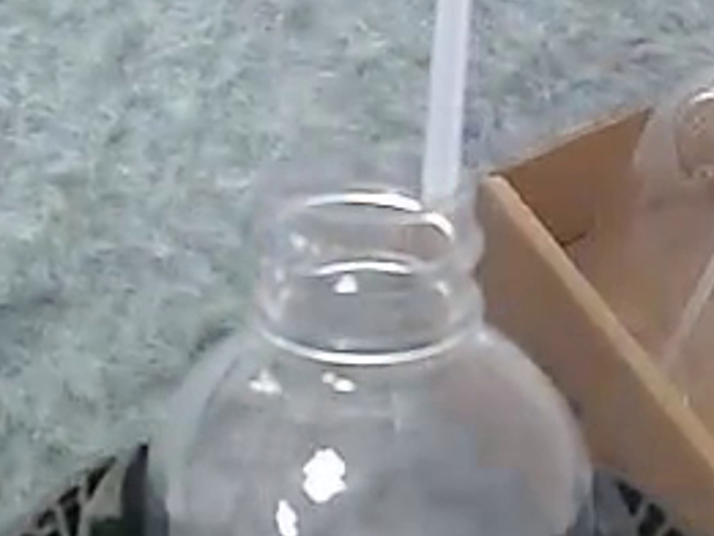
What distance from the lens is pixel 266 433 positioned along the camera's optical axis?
0.389ft

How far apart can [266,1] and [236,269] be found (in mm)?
97

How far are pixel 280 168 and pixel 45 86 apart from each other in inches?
2.62

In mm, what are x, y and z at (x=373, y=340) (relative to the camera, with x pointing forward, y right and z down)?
(119, 2, 7)

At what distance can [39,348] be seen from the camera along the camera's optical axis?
0.285 meters

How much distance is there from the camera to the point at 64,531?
0.115m

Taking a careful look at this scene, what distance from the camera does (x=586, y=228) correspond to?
332mm

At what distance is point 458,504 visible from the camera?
11.7 cm

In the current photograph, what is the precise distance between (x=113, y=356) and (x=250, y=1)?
12.7 centimetres

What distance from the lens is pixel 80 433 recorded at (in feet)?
0.902

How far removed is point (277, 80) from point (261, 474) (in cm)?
24.1

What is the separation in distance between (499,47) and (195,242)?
4.75 inches

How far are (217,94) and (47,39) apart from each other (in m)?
0.049

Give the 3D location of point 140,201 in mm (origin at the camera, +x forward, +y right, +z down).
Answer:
(314, -55, -17)

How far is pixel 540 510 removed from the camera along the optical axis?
0.395ft

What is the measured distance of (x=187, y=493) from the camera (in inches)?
4.70

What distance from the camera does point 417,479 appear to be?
0.117 meters

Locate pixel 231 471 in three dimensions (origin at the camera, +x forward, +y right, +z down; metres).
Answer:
(0.118, -0.012, 0.019)
